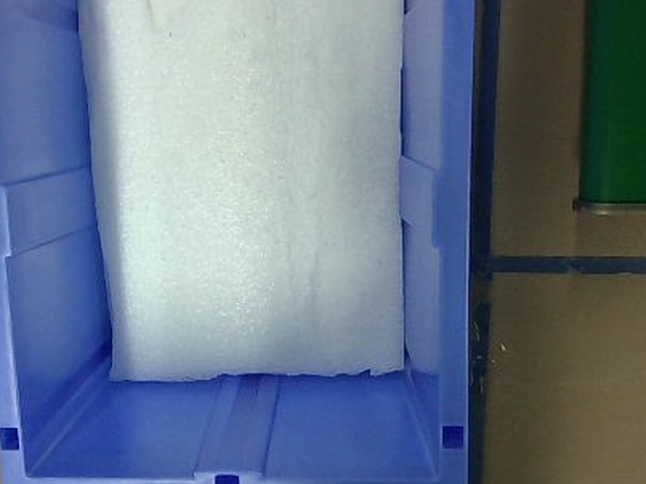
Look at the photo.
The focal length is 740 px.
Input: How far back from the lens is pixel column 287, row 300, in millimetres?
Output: 415
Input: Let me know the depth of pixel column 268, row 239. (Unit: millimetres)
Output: 410
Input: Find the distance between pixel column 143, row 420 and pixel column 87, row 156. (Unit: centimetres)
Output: 14.6
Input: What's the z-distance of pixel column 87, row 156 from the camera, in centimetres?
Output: 39.9
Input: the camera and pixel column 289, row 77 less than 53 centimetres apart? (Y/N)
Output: Y
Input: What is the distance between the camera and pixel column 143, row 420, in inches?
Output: 14.7
